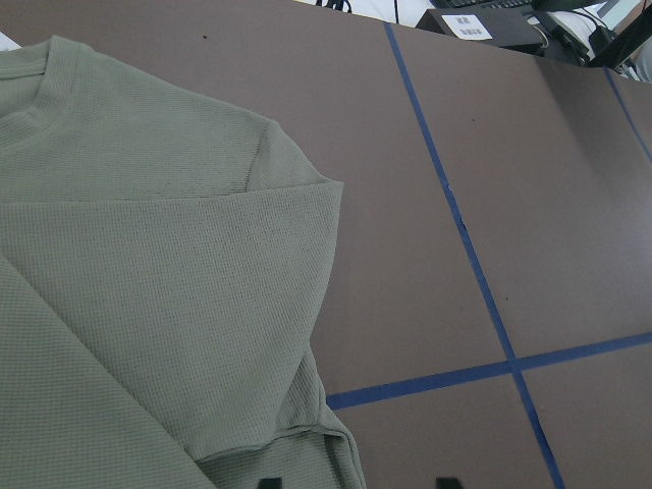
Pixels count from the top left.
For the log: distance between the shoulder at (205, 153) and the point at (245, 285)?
~112 mm.
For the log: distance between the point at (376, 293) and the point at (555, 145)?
~355 mm.
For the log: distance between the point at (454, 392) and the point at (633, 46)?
~667 mm.
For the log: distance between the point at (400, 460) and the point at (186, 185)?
~238 mm.
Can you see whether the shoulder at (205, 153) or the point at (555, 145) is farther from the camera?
The point at (555, 145).
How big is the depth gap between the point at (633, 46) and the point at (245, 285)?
~400 mm.
